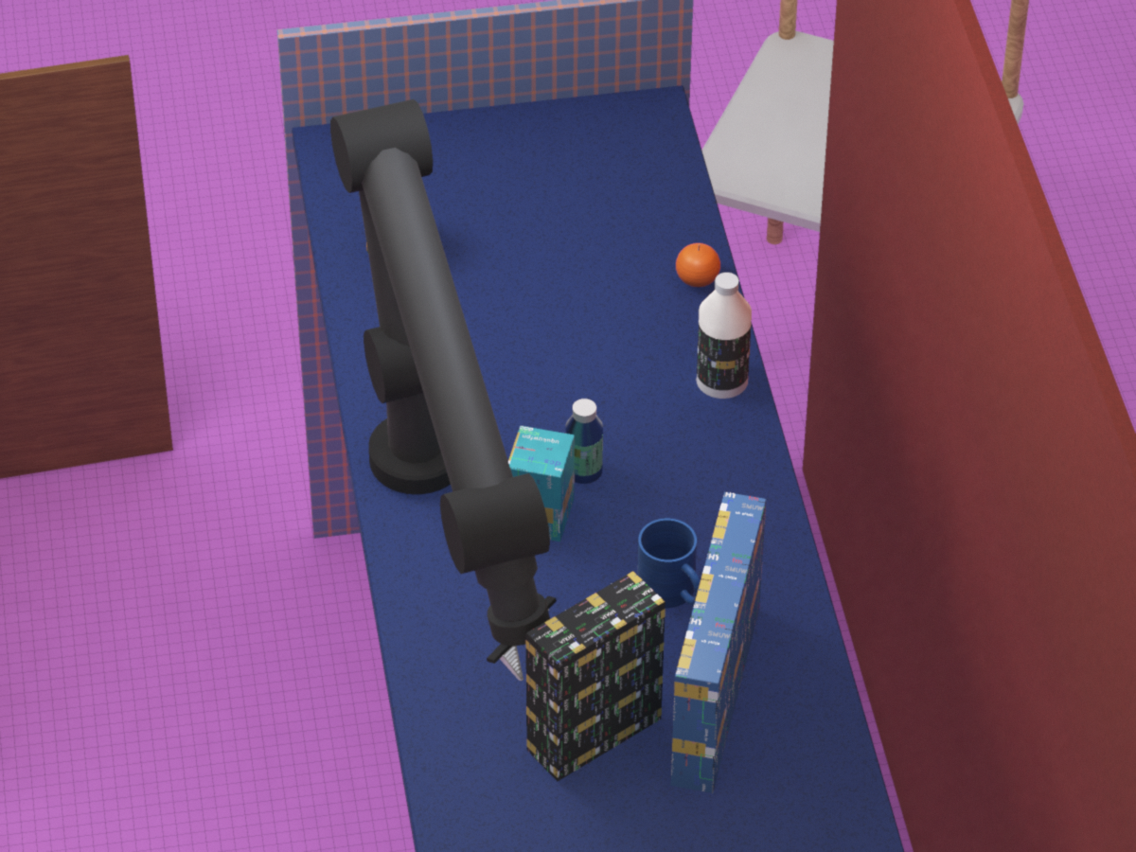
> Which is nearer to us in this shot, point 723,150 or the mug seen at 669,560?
The mug seen at 669,560.
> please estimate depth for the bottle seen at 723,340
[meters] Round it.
4.7 metres.
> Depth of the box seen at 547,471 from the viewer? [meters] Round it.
4.5 metres.
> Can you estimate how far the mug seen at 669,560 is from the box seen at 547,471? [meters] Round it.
0.2 metres.
